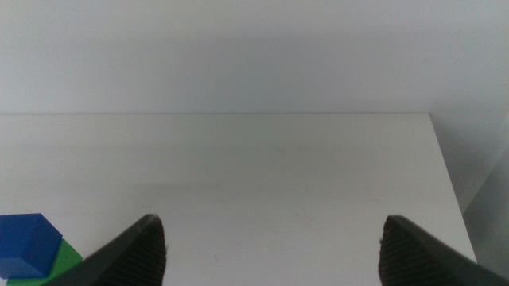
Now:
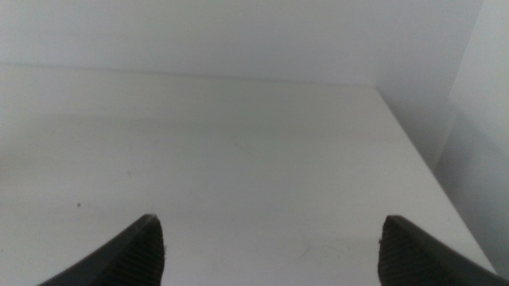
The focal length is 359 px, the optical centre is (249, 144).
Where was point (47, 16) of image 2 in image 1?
[120, 80]
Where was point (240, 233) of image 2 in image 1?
out of view
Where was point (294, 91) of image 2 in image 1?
[350, 130]
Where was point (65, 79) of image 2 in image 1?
[145, 135]
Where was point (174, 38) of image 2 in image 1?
[233, 88]
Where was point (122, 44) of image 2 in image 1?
[187, 95]
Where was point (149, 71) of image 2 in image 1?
[213, 113]
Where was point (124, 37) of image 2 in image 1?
[188, 91]
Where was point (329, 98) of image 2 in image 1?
[385, 138]
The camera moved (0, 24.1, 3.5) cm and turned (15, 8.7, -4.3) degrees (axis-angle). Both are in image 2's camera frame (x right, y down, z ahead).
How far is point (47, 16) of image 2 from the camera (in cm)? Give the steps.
In image 1: (120, 80)
Lens distortion: small
With the camera's turn undone = (120, 80) rotated by (-15, -8.7, 4.3) degrees = (59, 162)
Disparity in y = 162 - 16 = 146 px
Pixels from centre = 162 - 144 = 18 px
Depth = (focal length × move down - pixels from centre × move ahead) / disparity = (359 × 24.1 - 18 × 3.5) / 146 = (8651.9 - 63) / 146 = 8588.9 / 146 = 58.8 cm
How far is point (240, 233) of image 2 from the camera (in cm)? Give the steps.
In image 1: out of view, so can't triangulate
Depth by eye ≈ 32.3 cm
